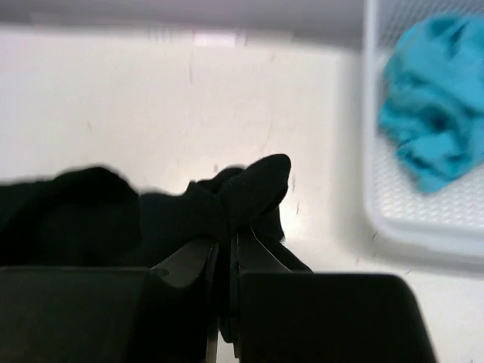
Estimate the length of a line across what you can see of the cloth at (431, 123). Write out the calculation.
Actual size ≈ 22.0 cm
Opposite edges: (431, 17), (431, 192)
Size in the image = 192 - 17 = 175 px
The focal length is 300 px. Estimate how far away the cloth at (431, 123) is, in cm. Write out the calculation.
Depth = focal length × actual size / size in the image = 300 × 22.0 / 175 = 37.7 cm
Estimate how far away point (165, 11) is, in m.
0.478
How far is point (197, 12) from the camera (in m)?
0.472
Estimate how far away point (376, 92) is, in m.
0.443
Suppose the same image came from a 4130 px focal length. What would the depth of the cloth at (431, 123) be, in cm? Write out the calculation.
Depth = focal length × actual size / size in the image = 4130 × 22.0 / 175 = 519.2 cm
